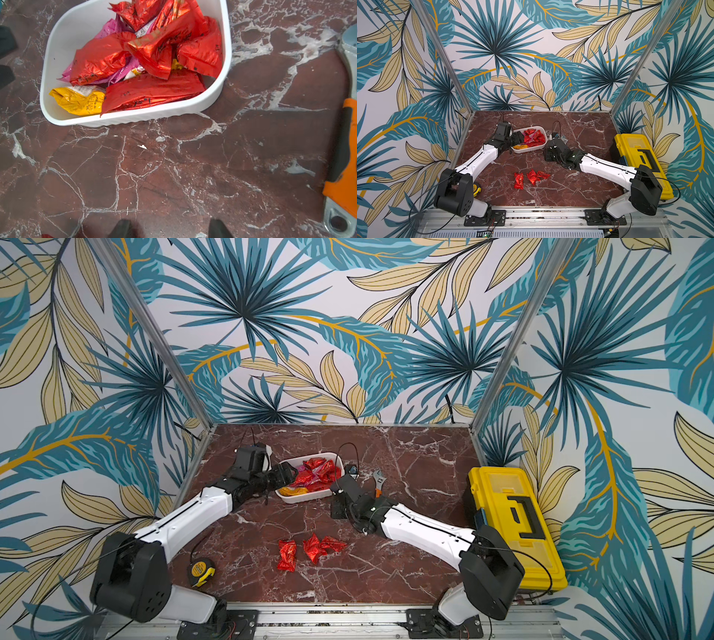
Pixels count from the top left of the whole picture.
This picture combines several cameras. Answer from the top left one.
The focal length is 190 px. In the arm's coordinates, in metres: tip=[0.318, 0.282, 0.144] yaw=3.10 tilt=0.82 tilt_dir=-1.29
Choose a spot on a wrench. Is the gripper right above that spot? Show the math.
Wrench: at (355, 137)
Going straight down, the gripper lands at: (205, 205)
Error right in the picture: about 0.143 m
Error up in the picture: about 0.061 m
Picture right, in the arm's axes = (cos(yaw), sin(yaw)) = (cos(3.10), sin(3.10)) = (-0.999, 0.042)
Picture up, in the arm's axes = (-sin(yaw), cos(yaw)) = (-0.042, -0.999)
Move = error right * picture right + error up * picture up = 0.143 * (-0.999, 0.042) + 0.061 * (-0.042, -0.999) = (-0.145, -0.055) m
Goal = tip + move = (0.318, 0.282) + (-0.145, -0.055) = (0.173, 0.227) m
Distance to move = sqrt((-0.145)^2 + (-0.055)^2) = 0.155 m
Lined up (within 0.02 m)? 0.155 >= 0.02, so no
